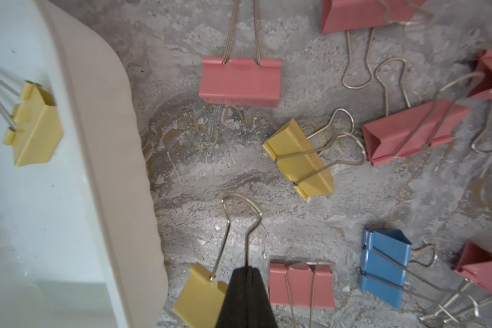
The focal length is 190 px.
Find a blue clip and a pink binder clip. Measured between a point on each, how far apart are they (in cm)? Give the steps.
Blue clip: pixel (388, 241), depth ≈ 13.9 cm
Pink binder clip: pixel (238, 81), depth ≈ 12.0 cm
Difference across the image ≈ 14.8 cm
Depth difference = 13.9 - 12.0 = 1.9 cm
Straight-line distance = sqrt(difference across the image^2 + depth difference^2) = sqrt(14.8^2 + 1.9^2) = 14.9 cm
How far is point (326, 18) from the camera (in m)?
0.11
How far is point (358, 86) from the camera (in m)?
0.13
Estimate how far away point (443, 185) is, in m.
0.14
